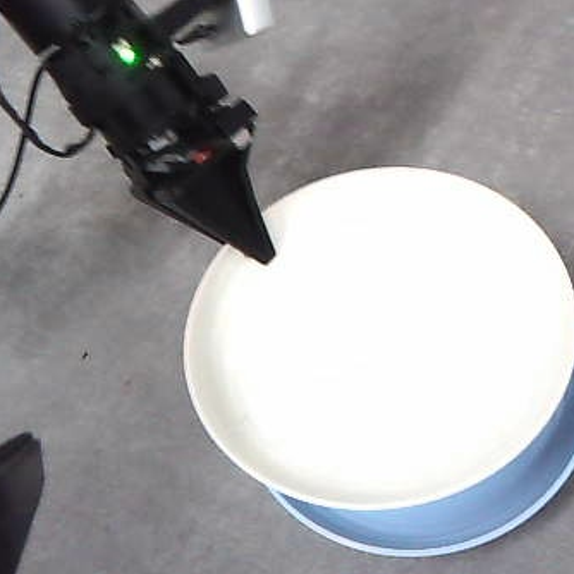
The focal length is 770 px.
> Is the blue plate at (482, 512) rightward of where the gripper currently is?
Yes
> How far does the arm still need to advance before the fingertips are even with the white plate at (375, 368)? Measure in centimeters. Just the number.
25.0
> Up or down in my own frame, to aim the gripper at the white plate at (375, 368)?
down
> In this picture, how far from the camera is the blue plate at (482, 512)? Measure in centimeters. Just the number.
39.5
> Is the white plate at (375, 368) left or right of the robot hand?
right
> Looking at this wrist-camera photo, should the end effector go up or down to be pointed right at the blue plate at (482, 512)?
down
